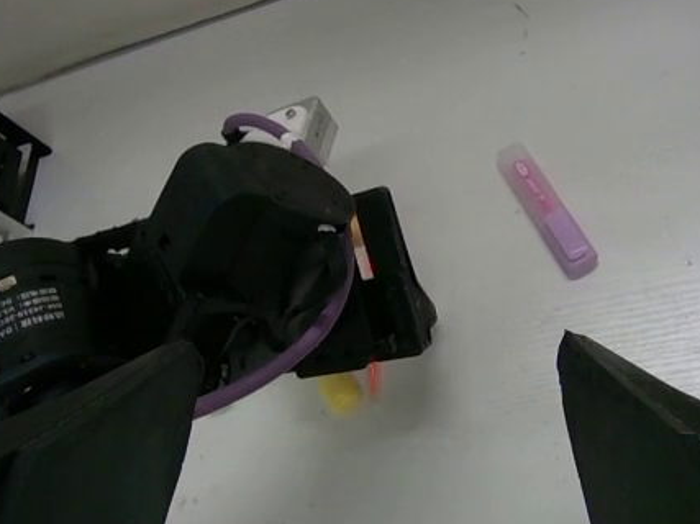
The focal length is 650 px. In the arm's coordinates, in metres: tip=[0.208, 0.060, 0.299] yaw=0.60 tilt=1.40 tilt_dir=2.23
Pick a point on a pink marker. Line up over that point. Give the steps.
Pink marker: pixel (569, 246)
Where the gripper would land: (566, 521)
Gap right in the image ≈ 0.028 m
Gap up in the image ≈ 0.171 m
Image right, in the arm's axes = (cos(yaw), sin(yaw)) = (cos(0.60), sin(0.60)) = (0.825, 0.565)
Image up, in the arm's axes = (-sin(yaw), cos(yaw)) = (-0.565, 0.825)
Move = gap right × image right + gap up × image up = 0.028 × (0.825, 0.565) + 0.171 × (-0.565, 0.825) = (-0.074, 0.157) m
Target = tip + move = (0.208, 0.060) + (-0.074, 0.157) = (0.134, 0.217) m
Distance to move = √((-0.074)² + 0.157²) = 0.174 m
Lined up to begin with (within 0.02 m)? 0.174 ≥ 0.02, so no
